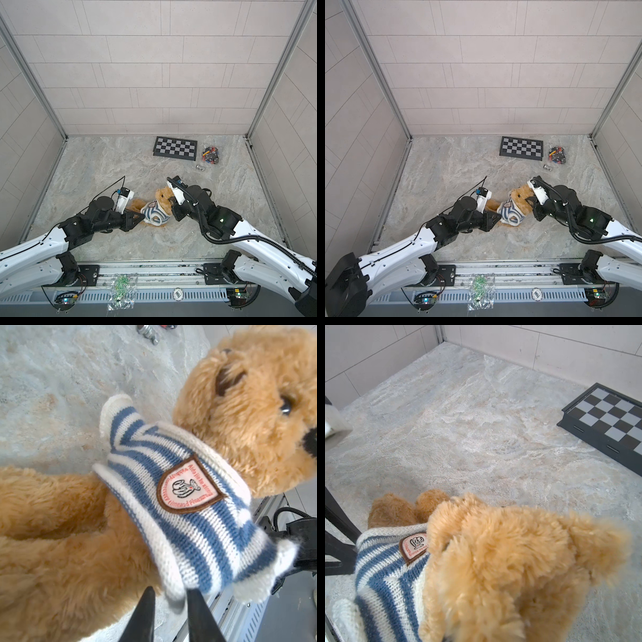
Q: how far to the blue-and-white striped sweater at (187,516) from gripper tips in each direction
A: 9 mm right, 38 mm up and 12 mm forward to get there.
